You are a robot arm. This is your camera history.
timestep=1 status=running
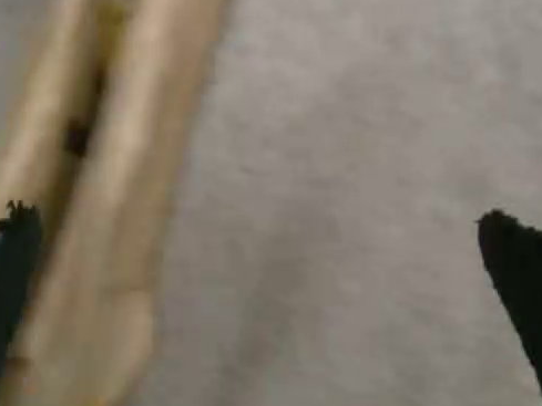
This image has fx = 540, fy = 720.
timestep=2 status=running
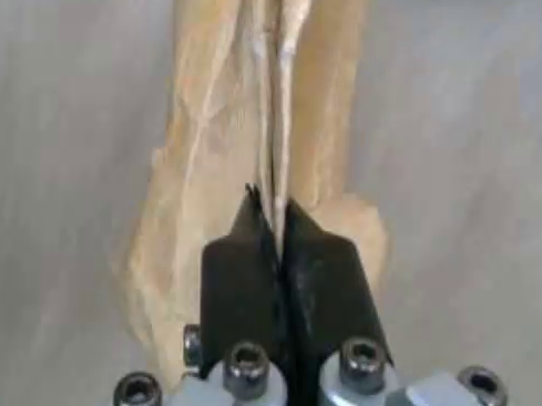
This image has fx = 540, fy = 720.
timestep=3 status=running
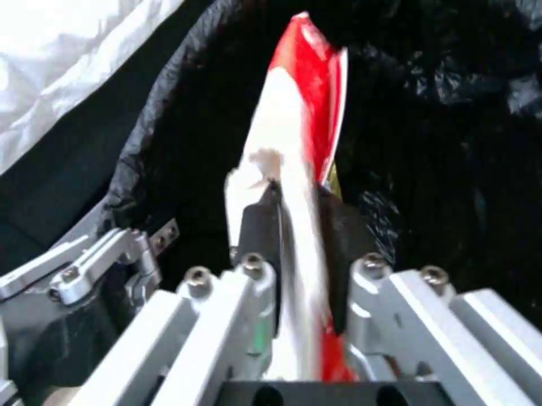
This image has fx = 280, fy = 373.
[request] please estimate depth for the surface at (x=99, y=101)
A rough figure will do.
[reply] 47cm
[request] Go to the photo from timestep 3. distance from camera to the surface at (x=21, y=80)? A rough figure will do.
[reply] 37cm
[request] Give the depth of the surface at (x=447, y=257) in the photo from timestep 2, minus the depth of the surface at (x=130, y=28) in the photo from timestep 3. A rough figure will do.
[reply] -11cm
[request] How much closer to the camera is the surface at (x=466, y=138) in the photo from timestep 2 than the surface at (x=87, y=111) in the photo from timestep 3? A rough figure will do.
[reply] 9cm
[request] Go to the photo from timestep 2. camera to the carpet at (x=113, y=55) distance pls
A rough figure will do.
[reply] 38cm
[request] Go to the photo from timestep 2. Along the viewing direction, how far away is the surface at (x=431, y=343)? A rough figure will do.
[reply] 32cm
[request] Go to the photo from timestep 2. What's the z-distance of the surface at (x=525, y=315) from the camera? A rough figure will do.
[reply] 34cm
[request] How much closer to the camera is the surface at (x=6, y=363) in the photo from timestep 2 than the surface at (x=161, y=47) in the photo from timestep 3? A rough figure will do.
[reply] 22cm
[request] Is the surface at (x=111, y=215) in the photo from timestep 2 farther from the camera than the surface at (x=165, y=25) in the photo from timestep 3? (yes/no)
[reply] no
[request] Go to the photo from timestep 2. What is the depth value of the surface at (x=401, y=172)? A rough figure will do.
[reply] 36cm
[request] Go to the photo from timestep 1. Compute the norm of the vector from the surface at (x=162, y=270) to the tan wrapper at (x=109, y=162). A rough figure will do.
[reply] 4cm
